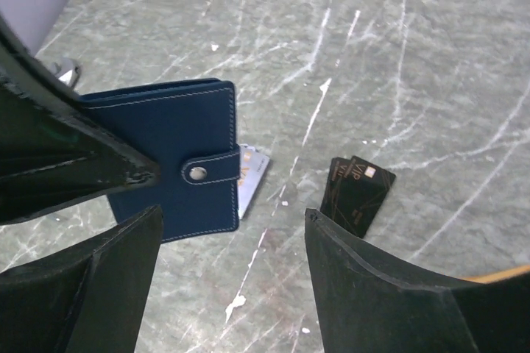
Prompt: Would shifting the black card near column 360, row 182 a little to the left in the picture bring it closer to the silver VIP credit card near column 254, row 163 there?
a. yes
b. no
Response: a. yes

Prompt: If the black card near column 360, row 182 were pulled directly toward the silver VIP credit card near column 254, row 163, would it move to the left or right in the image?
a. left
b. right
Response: a. left

